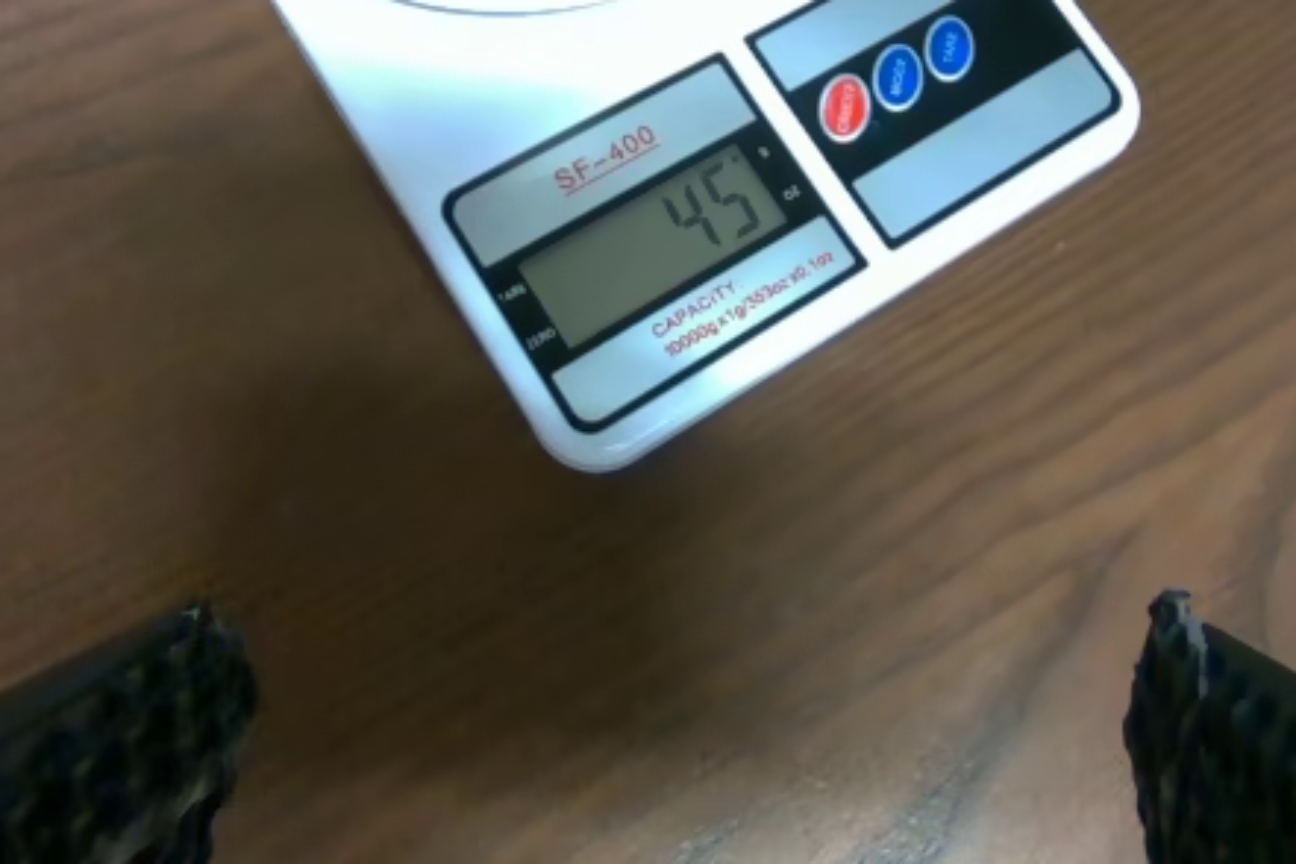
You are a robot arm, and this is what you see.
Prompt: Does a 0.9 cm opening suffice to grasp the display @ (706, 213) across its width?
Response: No

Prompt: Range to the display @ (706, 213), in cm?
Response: 19.1 cm

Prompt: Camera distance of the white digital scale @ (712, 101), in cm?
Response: 19.7 cm

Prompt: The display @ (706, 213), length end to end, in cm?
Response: 5.1 cm

